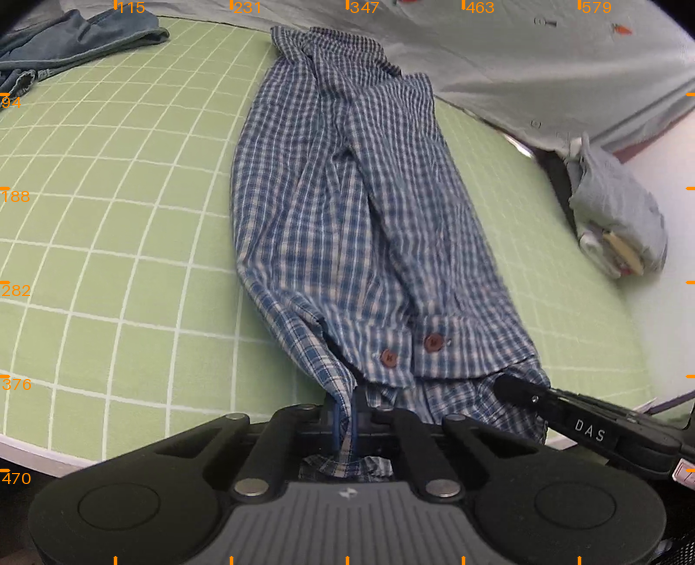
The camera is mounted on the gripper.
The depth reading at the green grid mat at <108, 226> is 17.9 cm.
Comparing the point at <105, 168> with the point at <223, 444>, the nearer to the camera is the point at <223, 444>.
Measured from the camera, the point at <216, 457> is 7.1 cm away.
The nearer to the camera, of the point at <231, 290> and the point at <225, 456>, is the point at <225, 456>.
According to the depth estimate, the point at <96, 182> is 18.4 cm from the camera.
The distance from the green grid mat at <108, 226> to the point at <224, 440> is 19.5 cm.
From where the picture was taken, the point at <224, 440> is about 8.0 cm away.
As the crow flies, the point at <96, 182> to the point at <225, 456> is 24.6 cm.
